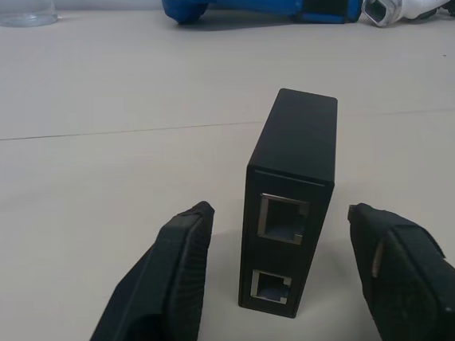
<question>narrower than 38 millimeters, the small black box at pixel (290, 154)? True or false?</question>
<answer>true</answer>
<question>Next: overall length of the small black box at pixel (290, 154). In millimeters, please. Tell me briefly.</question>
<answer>About 82 millimeters, I think.</answer>
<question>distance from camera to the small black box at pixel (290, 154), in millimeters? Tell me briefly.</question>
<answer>83 millimeters, roughly.</answer>
